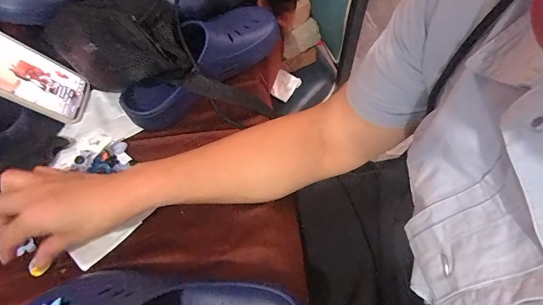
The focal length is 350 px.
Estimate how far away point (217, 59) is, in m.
0.464
